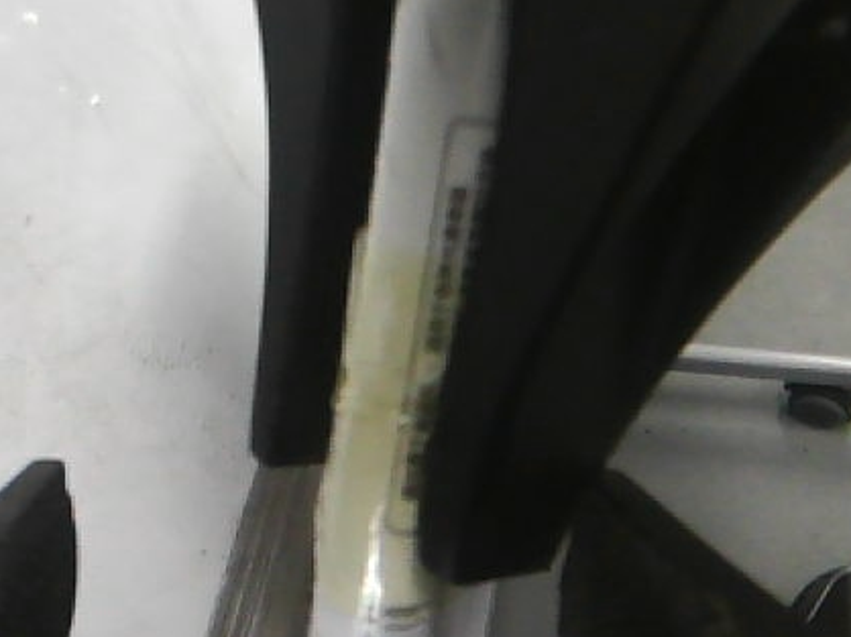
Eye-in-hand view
Input: How far to the left or right of where the gripper is pointing is the marker seen at <438, 104> in metres?
Output: 0.012 to the right
Input: Gripper-frame vertical error to the marker seen at <438, 104> in metres?
Output: 0.050 up
Input: depth from camera for the marker seen at <438, 104>
Answer in metres.
Output: 0.101
